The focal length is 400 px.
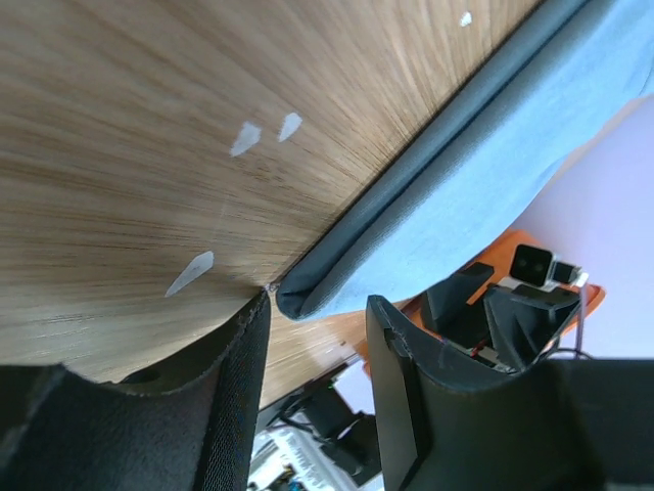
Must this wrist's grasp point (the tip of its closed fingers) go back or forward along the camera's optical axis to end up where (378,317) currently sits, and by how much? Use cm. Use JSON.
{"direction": "back", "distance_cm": 3.6}

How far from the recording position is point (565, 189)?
0.764 m

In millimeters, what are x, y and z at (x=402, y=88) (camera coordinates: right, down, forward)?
(19, -40, 100)

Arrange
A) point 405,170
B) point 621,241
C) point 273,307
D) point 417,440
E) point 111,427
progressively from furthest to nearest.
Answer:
1. point 621,241
2. point 273,307
3. point 405,170
4. point 417,440
5. point 111,427

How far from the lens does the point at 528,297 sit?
0.368 metres

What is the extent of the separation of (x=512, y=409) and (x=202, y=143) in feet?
0.197

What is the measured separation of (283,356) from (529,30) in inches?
8.95

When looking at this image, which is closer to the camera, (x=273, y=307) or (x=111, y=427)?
(x=111, y=427)

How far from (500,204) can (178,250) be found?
172mm

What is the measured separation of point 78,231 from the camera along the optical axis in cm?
6.5

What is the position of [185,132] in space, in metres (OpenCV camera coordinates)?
(-0.023, -0.019, 0.064)

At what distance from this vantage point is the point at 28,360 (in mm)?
83

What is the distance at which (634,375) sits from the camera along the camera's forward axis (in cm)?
3.4

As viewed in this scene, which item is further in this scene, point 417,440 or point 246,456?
point 246,456

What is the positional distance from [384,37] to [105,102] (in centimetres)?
5.4

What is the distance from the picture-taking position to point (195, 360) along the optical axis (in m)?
0.082

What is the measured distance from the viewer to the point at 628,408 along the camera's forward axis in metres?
0.032

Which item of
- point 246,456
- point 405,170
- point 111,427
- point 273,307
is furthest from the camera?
point 273,307

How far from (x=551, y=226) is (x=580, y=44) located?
75.0 cm

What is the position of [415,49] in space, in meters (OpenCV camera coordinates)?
(0.020, -0.045, 0.090)

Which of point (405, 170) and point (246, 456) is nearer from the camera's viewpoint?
point (246, 456)

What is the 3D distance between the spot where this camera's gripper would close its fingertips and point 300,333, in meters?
0.110

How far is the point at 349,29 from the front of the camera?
7.1cm

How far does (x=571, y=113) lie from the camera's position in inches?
6.31

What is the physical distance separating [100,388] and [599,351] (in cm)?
89.1

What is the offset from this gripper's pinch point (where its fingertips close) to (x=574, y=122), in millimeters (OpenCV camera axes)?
(110, -73, 23)

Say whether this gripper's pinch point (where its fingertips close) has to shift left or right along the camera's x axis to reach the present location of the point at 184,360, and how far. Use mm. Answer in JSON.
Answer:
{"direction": "left", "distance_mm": 26}
